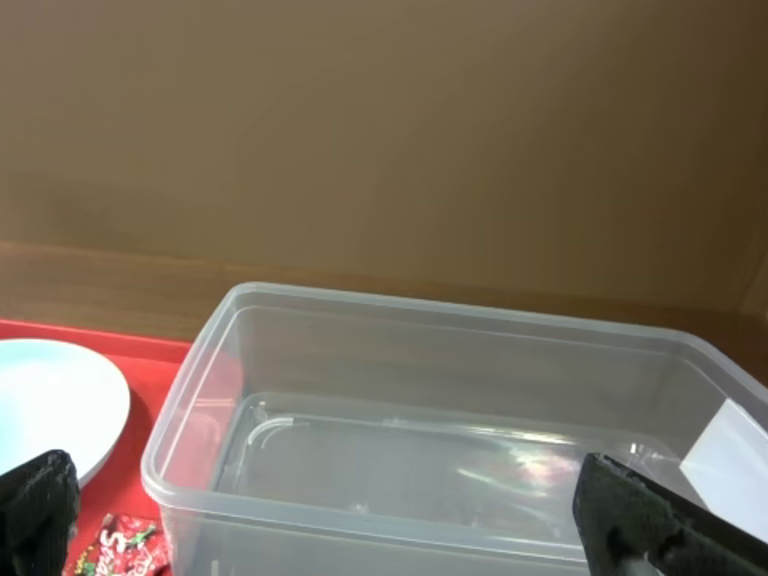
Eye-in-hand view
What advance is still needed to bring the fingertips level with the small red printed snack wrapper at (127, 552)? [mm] 109 mm
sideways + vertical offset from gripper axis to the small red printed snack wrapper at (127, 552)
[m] left by 0.102 m and down by 0.160 m
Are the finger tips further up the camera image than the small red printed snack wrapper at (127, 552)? yes
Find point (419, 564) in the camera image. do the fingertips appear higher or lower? higher
